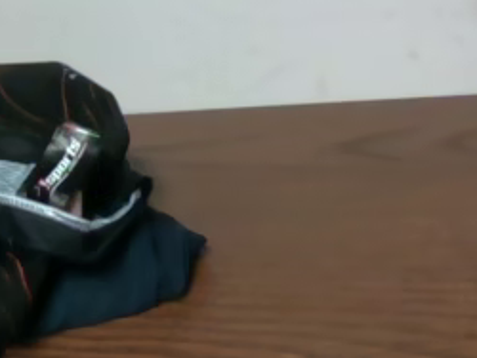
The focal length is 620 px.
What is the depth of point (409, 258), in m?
0.40
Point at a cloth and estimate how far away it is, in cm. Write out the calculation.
Position in the image: (117, 290)
Endpoints: (55, 332), (192, 233)
Apparent size = sqrt((192 - 55)^2 + (332 - 233)^2) = 169 px
Actual size ≈ 10.2 cm
Depth = focal length * actual size / apparent size = 620 * 10.2 / 169 = 37.4 cm
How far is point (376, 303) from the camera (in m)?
0.36
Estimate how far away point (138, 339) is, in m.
0.36
